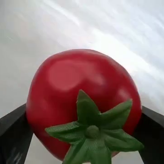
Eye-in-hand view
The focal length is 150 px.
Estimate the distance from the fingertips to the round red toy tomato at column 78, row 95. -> about 4.3cm
